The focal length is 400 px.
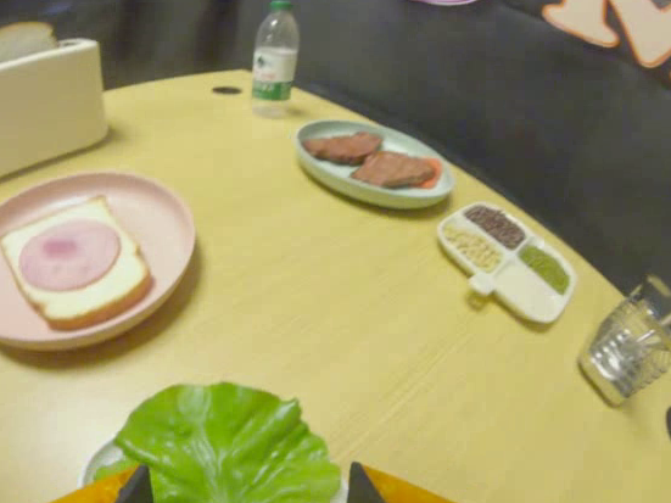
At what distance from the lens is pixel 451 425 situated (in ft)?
0.836

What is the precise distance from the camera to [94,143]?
43.4cm

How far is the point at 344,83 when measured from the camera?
79.0 centimetres

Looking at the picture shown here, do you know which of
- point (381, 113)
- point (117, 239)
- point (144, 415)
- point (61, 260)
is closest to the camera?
point (144, 415)

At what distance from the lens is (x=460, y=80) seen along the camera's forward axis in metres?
0.637

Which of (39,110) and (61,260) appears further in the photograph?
(39,110)

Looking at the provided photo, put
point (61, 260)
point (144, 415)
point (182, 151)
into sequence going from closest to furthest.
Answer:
1. point (144, 415)
2. point (61, 260)
3. point (182, 151)

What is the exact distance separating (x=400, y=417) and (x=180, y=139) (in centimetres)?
47.8

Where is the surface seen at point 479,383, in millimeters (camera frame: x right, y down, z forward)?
(119, 113, 289)

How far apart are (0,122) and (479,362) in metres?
0.553

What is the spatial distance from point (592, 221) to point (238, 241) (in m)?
0.542

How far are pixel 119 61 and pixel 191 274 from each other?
0.817 metres

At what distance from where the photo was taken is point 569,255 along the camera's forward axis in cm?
48.1

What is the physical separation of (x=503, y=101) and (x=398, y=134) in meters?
0.218

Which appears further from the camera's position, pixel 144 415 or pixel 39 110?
pixel 39 110

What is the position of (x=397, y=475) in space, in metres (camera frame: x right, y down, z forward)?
(0.047, 0.161, 0.217)

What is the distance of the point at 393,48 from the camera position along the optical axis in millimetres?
683

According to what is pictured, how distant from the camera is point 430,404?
0.265 meters

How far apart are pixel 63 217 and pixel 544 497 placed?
18.58 inches

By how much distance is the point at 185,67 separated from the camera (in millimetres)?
863

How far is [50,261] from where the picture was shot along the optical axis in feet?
0.806

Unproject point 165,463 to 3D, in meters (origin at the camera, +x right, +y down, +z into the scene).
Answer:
(-0.081, 0.118, 0.156)

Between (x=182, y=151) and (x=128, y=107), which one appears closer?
(x=182, y=151)
